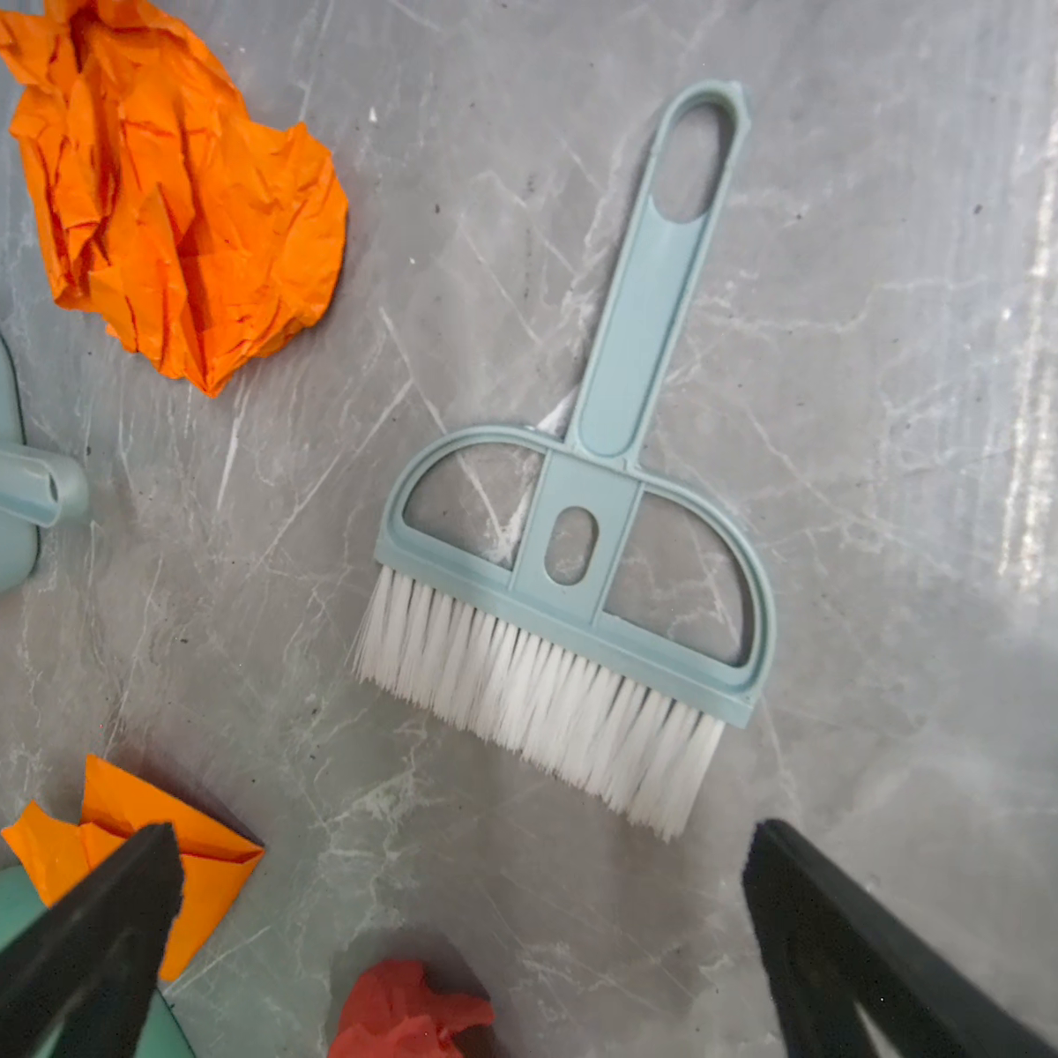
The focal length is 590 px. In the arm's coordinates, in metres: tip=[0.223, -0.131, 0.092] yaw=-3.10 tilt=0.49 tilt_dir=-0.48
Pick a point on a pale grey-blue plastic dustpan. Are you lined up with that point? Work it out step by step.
Pale grey-blue plastic dustpan: pixel (36, 494)
Spot straight below the gripper: (579, 650)
Gap right in the image ≈ -0.182 m
Gap up in the image ≈ 0.034 m
Image right, in the arm's axes = (cos(yaw), sin(yaw)) = (cos(-3.10), sin(-3.10)) = (-0.999, -0.042)
Image up, in the arm's axes = (-sin(yaw), cos(yaw)) = (0.042, -0.999)
Move = gap right · image right + gap up · image up = -0.182 · (-0.999, -0.042) + 0.034 · (0.042, -0.999) = (0.183, -0.026) m
Target = tip + move = (0.223, -0.131) + (0.183, -0.026) = (0.406, -0.157) m
Length of the move = √(0.183² + (-0.026)²) = 0.185 m
Lined up (within 0.02 m)? 0.185 ≥ 0.02, so no
